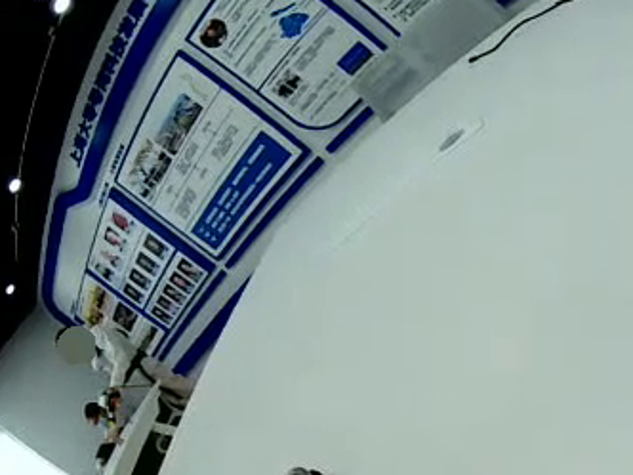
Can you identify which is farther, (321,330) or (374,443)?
(321,330)

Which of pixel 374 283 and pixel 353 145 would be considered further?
pixel 353 145

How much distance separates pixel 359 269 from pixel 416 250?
9.6 centimetres

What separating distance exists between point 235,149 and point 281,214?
0.53m

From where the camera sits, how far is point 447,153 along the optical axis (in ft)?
1.45

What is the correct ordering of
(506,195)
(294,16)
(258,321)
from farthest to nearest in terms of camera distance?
(294,16) > (258,321) > (506,195)

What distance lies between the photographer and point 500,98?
43.0 cm

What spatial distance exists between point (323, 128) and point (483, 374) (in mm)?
2235

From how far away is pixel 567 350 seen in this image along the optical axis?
13.4 cm

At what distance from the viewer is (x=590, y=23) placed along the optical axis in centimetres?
37.5

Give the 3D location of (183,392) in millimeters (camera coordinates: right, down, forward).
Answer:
(-775, 828, 2071)

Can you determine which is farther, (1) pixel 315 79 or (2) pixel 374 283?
(1) pixel 315 79

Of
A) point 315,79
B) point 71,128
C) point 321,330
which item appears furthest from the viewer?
point 71,128

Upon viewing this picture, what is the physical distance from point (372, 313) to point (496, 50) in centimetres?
62.7

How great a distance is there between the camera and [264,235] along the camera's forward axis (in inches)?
109.16

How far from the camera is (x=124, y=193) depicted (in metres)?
2.78

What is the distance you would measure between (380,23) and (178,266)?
7.369 ft

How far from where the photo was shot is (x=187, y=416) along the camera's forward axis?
0.69 m

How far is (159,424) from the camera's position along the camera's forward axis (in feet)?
5.94

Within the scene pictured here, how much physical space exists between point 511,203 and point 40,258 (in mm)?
4230

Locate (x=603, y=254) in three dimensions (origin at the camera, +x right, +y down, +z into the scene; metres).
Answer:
(0.129, 0.002, 0.150)

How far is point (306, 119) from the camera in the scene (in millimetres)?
2275

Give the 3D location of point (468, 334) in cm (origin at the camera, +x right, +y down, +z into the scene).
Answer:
(8.0, 5.0, 19.7)
